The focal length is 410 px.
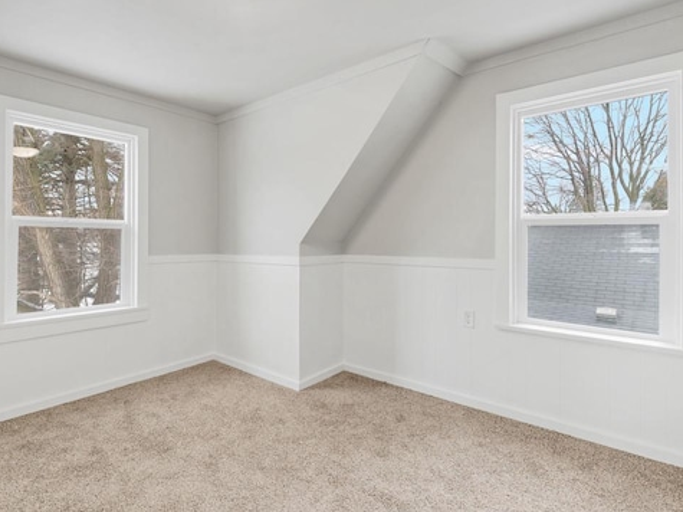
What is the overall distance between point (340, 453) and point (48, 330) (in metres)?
2.14

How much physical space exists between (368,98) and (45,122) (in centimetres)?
221

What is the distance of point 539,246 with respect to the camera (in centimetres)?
257

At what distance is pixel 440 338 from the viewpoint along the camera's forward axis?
9.66 feet

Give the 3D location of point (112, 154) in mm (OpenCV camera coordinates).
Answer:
(-1789, -796, 3215)

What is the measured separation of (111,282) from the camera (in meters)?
3.25

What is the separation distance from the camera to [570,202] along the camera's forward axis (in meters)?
2.46

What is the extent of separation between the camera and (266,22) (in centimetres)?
215

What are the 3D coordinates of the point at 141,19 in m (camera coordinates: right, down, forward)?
(-1.03, -1.22, 2.10)

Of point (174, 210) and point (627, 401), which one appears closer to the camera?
point (627, 401)

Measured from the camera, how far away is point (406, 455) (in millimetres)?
2217

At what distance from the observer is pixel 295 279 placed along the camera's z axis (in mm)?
3170

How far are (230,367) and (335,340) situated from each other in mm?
981

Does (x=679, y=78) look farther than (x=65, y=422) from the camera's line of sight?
No

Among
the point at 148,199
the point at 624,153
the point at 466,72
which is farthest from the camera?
the point at 148,199

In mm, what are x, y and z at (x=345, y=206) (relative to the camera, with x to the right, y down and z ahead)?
(32, -376, 3103)

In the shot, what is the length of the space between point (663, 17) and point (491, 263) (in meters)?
1.53

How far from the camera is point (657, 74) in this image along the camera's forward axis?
2.07 m

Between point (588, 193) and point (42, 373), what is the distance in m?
3.66

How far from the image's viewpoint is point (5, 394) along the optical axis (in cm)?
263

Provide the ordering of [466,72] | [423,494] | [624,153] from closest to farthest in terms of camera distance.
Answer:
[423,494] < [624,153] < [466,72]

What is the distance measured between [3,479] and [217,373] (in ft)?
5.30

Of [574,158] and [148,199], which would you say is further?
[148,199]
